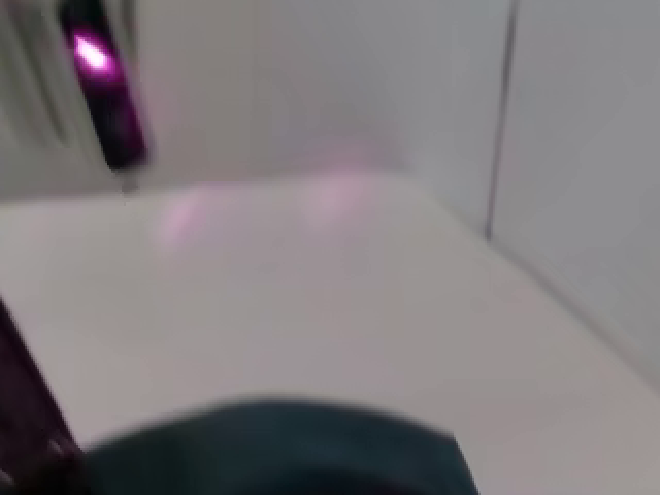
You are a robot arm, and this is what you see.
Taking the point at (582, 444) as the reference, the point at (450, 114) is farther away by 21.6 centimetres.
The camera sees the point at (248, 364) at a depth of 67.3 centimetres.
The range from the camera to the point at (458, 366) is 68.5 centimetres.
